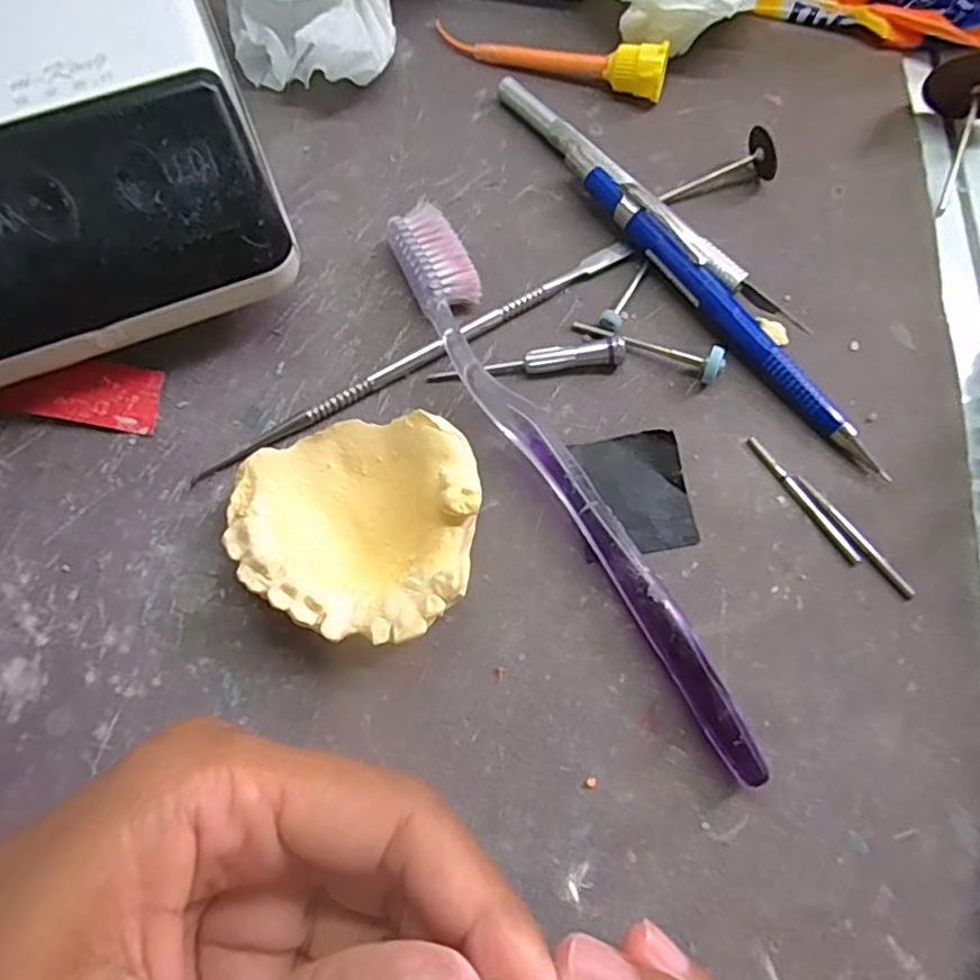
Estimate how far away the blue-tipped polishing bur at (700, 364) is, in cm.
20.0
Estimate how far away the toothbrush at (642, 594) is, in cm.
18.6
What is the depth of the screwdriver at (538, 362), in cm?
20.1
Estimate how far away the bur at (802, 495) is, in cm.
18.6
